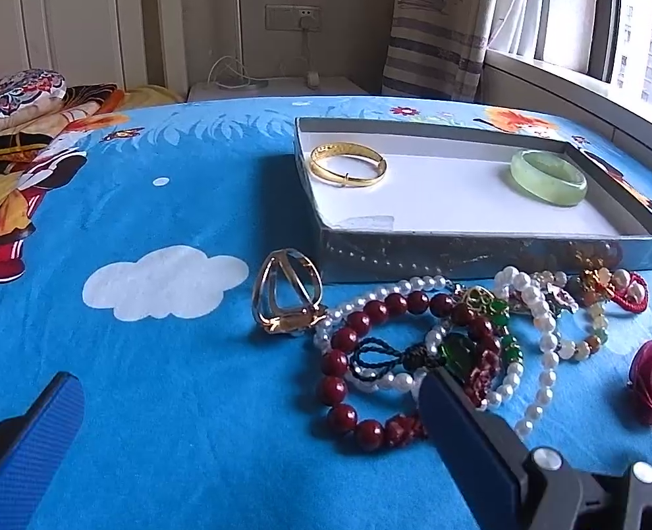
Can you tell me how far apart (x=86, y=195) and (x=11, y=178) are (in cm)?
61.6

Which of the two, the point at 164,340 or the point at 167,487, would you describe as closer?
the point at 167,487

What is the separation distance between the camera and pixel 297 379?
0.529ft

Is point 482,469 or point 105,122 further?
point 105,122

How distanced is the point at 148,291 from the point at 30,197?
0.168m

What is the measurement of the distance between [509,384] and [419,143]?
240 mm

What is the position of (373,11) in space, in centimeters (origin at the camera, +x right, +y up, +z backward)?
(19.4, 83.1, -115.7)

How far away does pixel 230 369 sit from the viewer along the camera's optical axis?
0.531 feet

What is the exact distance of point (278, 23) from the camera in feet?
3.638

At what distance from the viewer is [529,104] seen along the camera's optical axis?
73.4cm

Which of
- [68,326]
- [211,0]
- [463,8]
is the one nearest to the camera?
[68,326]

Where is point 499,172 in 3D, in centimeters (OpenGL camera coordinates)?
(16.1, 8.2, -34.1)

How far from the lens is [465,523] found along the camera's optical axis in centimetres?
11.7

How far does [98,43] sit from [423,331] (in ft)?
4.192

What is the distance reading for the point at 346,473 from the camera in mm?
131

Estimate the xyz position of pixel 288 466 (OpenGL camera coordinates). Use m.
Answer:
(-0.011, -0.071, -0.131)

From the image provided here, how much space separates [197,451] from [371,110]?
0.423 m

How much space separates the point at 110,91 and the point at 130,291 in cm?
102.8

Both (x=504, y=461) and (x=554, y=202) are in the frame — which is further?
(x=554, y=202)

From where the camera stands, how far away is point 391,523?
116 millimetres

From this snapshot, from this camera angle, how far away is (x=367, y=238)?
0.630 ft

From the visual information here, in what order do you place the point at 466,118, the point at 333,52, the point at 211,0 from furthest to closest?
the point at 333,52
the point at 211,0
the point at 466,118

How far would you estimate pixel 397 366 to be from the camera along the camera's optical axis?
168 mm
